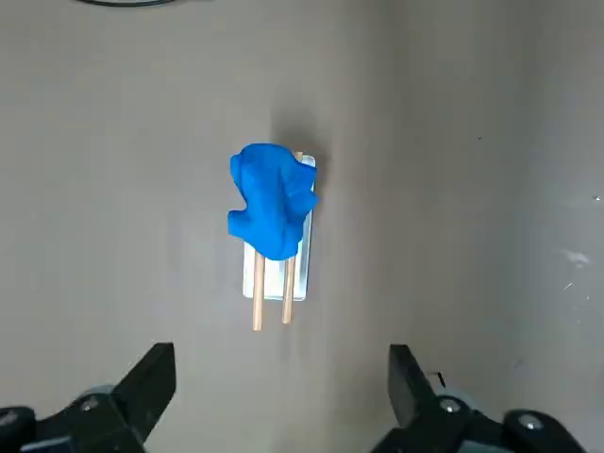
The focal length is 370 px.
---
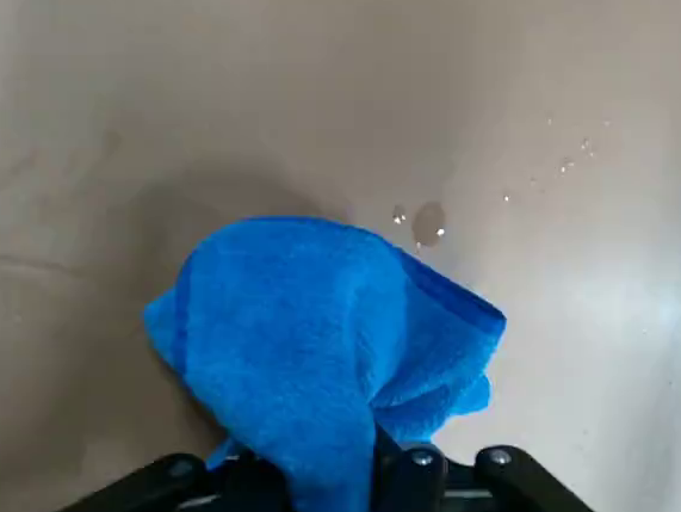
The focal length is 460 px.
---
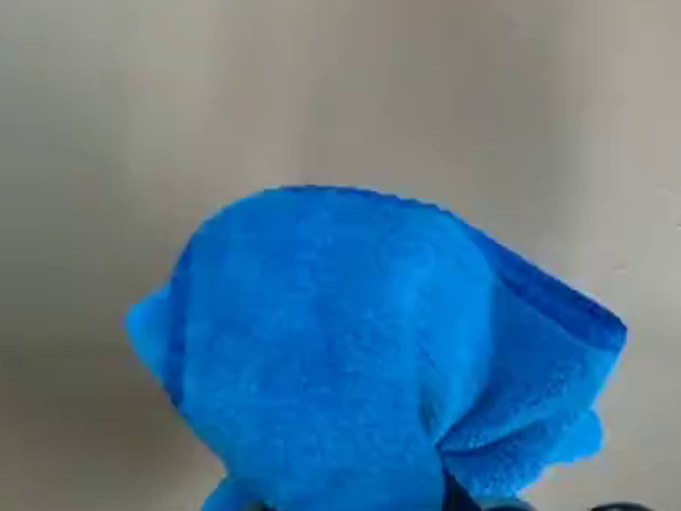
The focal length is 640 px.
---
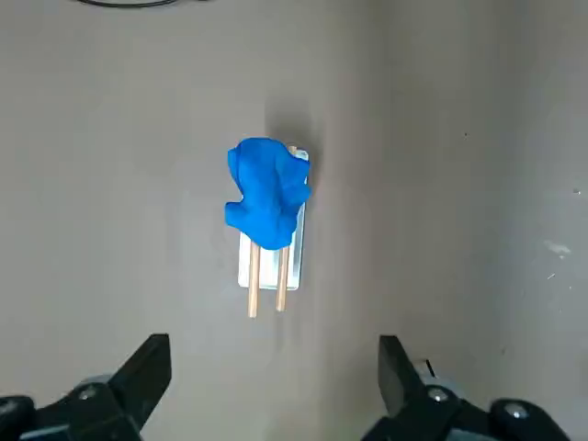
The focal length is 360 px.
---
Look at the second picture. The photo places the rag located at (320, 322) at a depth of 11.6 cm.
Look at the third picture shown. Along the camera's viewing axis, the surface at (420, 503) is 10.4 cm out.
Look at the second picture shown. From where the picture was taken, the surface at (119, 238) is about 12.6 cm away.
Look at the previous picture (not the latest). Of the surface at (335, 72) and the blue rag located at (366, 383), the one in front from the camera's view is the blue rag located at (366, 383).
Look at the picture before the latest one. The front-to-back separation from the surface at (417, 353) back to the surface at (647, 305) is 20.6 cm.
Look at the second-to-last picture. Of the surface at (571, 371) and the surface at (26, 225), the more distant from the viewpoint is the surface at (26, 225).
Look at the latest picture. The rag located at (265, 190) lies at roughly 43.1 cm from the camera.
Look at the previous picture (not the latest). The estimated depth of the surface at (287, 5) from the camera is 23.5 cm.
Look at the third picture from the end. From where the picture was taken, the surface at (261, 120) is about 14.3 cm away.
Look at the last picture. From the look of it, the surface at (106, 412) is 8.8 cm from the camera.
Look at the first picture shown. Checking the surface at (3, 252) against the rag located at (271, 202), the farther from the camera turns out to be the surface at (3, 252).
